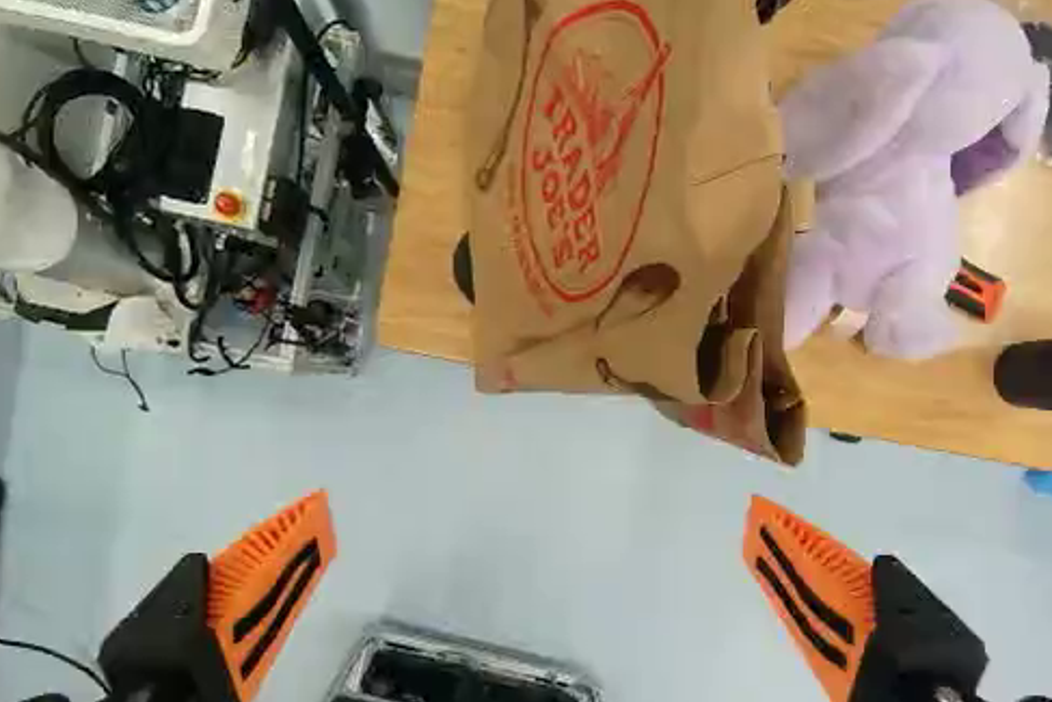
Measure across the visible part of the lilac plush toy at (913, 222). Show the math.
Actual size ≈ 29.5 cm
Endpoints: (913, 1), (913, 357)
Size in the image = 357 - 1 = 356 px
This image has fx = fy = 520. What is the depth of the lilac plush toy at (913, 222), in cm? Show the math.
Distance from the camera = focal length × actual size / size in the image = 520 × 29.5 / 356 = 43.1 cm
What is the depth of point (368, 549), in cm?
123.7
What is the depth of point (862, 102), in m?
0.40
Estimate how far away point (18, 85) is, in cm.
63.7
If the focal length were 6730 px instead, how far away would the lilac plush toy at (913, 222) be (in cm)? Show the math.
Distance from the camera = focal length × actual size / size in the image = 6730 × 29.5 / 356 = 557.7 cm
